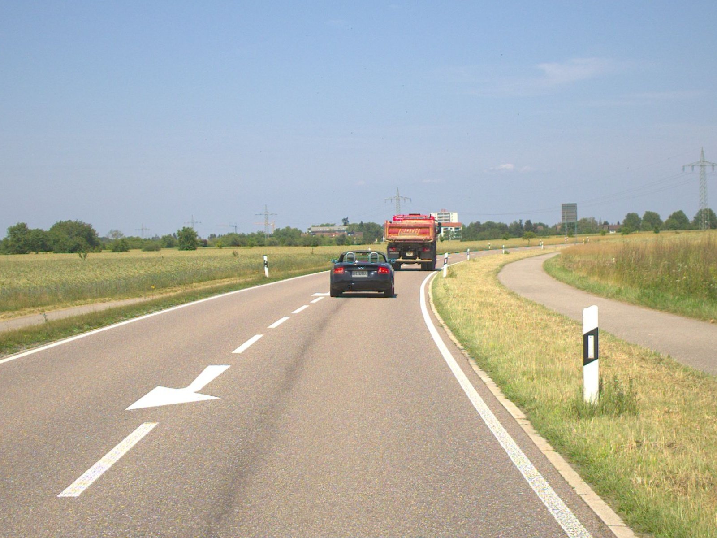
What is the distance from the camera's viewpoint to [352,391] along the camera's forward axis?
615 inches

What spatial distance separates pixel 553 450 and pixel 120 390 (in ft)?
18.1

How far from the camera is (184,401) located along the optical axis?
572 inches

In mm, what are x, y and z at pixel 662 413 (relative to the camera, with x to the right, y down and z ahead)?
(2593, 1224, 13103)

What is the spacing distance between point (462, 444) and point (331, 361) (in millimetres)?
7579

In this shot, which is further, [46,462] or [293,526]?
[46,462]

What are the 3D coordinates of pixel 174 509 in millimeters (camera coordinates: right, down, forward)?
(-1048, 1357, 8729)

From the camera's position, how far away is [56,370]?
17807 mm

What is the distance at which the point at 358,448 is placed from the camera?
11.4 meters

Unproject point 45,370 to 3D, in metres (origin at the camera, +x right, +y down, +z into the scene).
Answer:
(-3.63, 1.17, 17.79)

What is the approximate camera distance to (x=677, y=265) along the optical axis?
56.9 meters

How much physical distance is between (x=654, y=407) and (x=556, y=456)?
2.61m

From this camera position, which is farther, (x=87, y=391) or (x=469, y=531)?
(x=87, y=391)

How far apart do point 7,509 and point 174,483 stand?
1.23m

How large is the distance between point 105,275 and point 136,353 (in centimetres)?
3928

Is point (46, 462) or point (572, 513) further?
point (46, 462)

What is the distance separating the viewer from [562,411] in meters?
13.4

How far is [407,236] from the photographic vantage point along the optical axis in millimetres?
79397

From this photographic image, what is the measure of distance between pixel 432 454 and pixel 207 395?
4457mm

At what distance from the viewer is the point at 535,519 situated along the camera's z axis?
27.8ft

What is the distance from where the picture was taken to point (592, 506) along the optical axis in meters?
9.03

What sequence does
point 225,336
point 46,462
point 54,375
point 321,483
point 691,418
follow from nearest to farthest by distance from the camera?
point 321,483, point 46,462, point 691,418, point 54,375, point 225,336

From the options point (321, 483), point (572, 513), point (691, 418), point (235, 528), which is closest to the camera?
point (235, 528)
